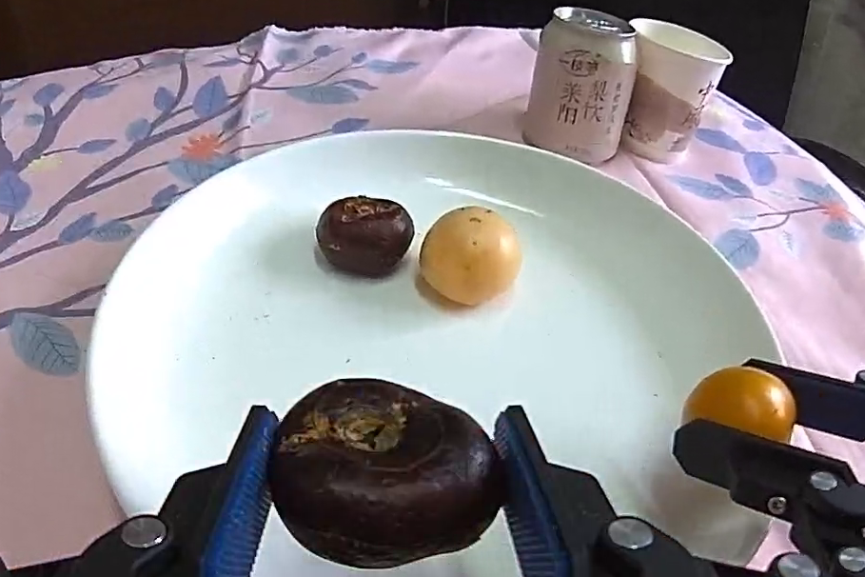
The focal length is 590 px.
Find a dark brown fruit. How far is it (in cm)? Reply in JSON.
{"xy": [384, 473], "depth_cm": 10.0}
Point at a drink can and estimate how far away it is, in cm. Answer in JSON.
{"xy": [585, 56], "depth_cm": 31.4}
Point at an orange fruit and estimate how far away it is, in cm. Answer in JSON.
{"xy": [750, 400], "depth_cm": 14.4}
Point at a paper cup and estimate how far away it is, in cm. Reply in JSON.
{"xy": [680, 65], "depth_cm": 31.5}
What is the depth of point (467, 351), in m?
0.227
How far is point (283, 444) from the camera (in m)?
0.110
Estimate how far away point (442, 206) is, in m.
0.288
